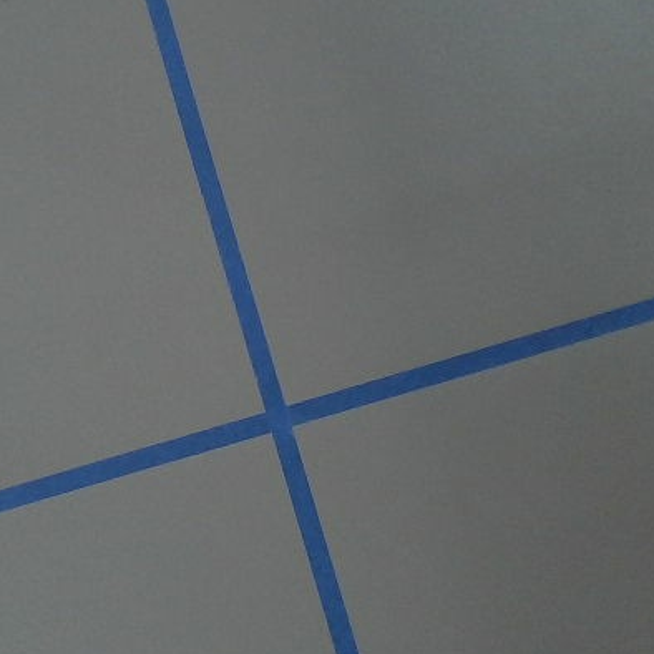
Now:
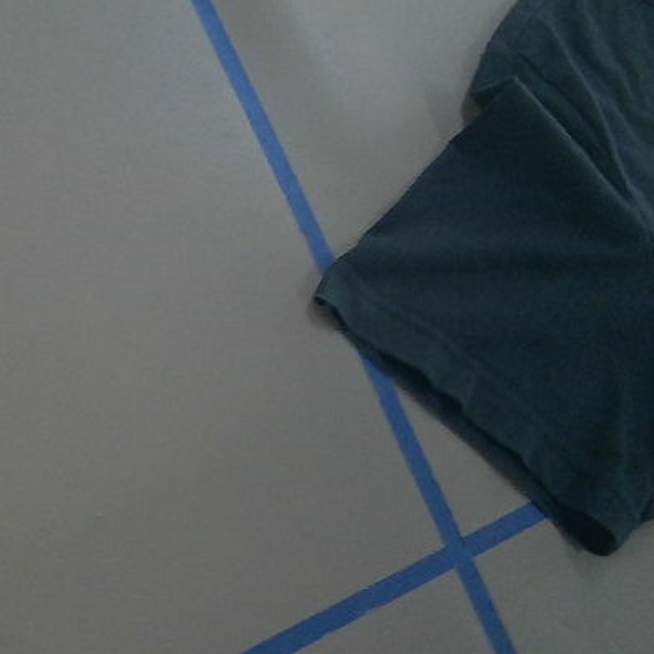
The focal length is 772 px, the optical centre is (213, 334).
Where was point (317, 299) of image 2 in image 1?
out of view
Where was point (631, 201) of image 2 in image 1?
out of view
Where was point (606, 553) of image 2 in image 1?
out of view
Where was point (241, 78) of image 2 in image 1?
out of view
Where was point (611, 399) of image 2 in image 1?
out of view
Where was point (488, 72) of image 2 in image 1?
out of view
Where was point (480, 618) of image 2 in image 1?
out of view
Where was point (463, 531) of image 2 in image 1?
out of view
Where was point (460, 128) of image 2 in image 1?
out of view
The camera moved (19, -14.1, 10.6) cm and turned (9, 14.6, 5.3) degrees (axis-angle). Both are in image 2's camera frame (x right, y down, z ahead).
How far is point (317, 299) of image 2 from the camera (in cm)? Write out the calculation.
Same point in image 1: out of view, so can't triangulate
Depth by eye ≈ 37.4 cm
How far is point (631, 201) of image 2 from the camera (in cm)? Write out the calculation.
Same point in image 1: out of view, so can't triangulate
Depth by eye ≈ 41.8 cm
